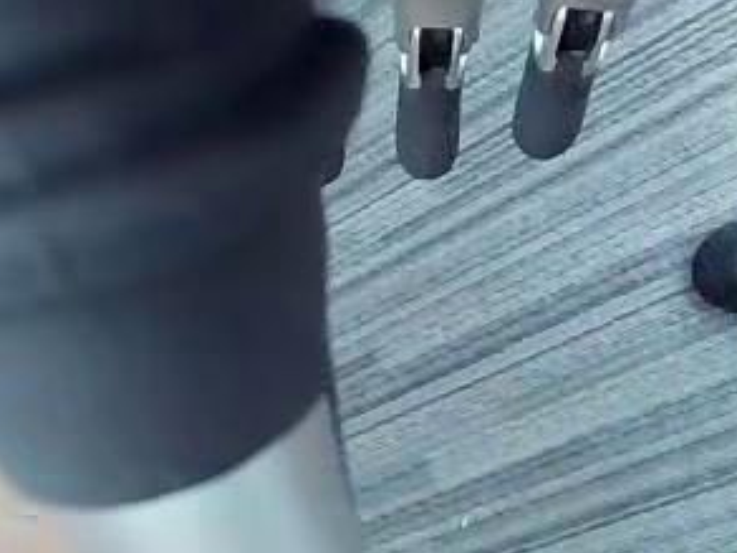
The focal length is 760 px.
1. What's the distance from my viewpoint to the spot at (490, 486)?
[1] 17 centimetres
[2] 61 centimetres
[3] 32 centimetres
[2] 61 centimetres
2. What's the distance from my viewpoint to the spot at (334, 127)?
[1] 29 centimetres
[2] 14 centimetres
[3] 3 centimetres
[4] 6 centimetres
[4] 6 centimetres
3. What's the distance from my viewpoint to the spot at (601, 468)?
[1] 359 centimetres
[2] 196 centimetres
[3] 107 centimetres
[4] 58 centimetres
[4] 58 centimetres
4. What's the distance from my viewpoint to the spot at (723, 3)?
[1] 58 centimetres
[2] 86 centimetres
[1] 58 centimetres
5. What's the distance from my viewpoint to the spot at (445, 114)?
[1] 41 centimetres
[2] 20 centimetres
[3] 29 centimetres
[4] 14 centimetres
[2] 20 centimetres
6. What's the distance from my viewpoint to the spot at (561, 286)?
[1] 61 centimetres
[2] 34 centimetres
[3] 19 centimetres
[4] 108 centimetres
[1] 61 centimetres
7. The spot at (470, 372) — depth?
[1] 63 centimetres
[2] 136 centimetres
[1] 63 centimetres
